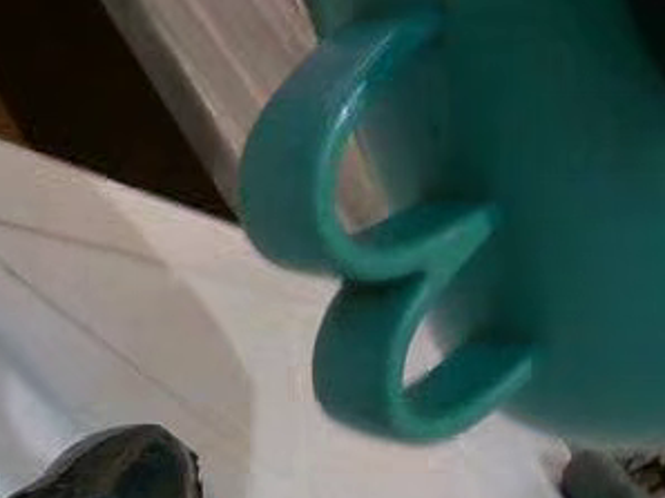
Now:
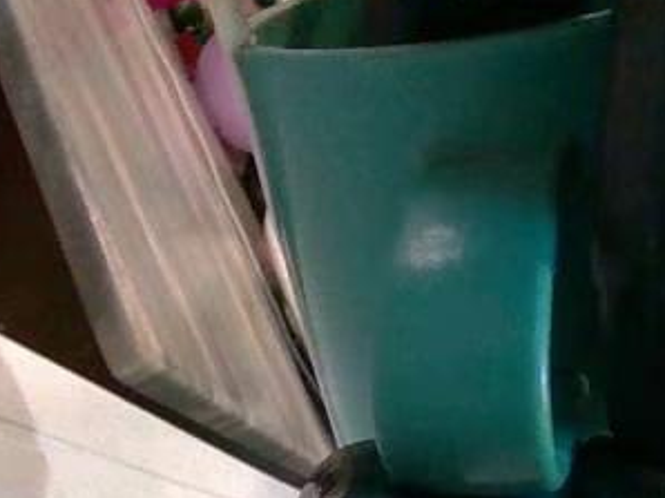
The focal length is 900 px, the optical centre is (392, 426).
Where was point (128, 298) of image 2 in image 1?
[236, 140]
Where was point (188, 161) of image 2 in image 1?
out of view
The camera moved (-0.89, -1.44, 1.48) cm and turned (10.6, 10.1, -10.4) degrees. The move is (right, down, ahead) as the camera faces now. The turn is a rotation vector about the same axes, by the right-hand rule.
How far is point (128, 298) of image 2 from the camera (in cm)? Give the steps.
Match in image 1: (236, 140)
Lens distortion: small
Corrected for the turn = (236, 140) rotated by (-10.6, -10.1, 10.4) degrees = (117, 269)
Parallax in y = 269 - 298 = -29 px
Pixels from centre = 269 - 426 = -157 px
Depth = (focal length * move down - pixels from centre * move ahead) / parallax = (900 * (-1.44) - (-157) * 1.48) / (-29) = (-1296 - (-232.36)) / (-29) = -1063.64 / (-29) = 36.7 cm
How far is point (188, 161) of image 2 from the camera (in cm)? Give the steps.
Match in image 1: out of view, so can't triangulate
Depth by eye: about 66.3 cm
